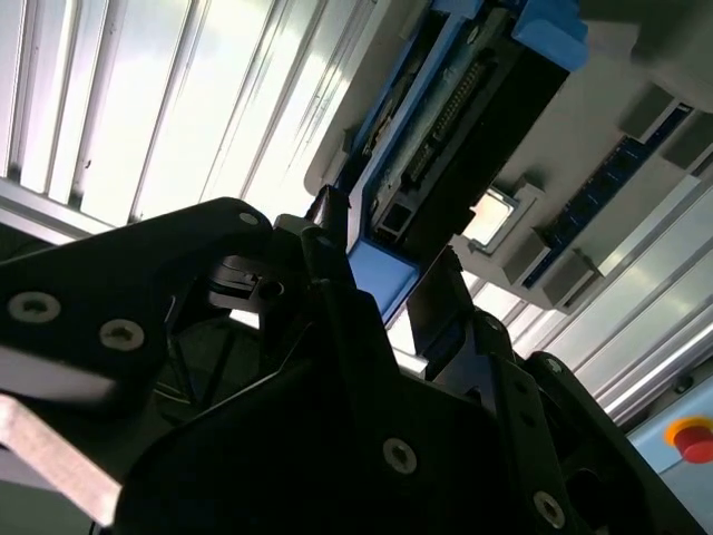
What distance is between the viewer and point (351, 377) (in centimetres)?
7.3

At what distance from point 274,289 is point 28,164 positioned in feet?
0.908

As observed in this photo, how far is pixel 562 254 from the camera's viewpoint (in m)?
0.300

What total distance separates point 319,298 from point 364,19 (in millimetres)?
205

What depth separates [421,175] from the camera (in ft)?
0.401

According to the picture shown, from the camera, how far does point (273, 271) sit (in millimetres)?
103

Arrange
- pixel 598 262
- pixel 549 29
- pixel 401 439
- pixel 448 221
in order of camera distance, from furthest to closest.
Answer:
pixel 598 262
pixel 448 221
pixel 549 29
pixel 401 439

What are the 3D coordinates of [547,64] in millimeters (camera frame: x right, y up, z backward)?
(46, 48, -105)

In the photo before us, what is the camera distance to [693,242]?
0.303 meters

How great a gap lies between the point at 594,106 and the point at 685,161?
60 mm

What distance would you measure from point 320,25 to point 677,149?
218 mm

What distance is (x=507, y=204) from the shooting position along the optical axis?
27.3 centimetres

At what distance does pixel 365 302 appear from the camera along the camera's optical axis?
0.092 meters

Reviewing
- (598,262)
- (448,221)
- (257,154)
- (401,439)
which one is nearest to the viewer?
(401,439)

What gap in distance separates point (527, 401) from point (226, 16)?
0.247 m

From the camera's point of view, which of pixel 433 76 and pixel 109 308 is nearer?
pixel 109 308

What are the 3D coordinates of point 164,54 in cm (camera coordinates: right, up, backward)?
(-10.9, 12.1, -25.1)

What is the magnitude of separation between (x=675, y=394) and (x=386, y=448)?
0.396 metres

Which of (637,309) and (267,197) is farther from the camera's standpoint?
(637,309)

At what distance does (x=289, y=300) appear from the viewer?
0.106 meters

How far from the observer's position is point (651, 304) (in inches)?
13.06

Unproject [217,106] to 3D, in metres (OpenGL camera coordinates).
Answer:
(-0.082, 0.096, -0.266)

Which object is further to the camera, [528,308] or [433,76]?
[528,308]
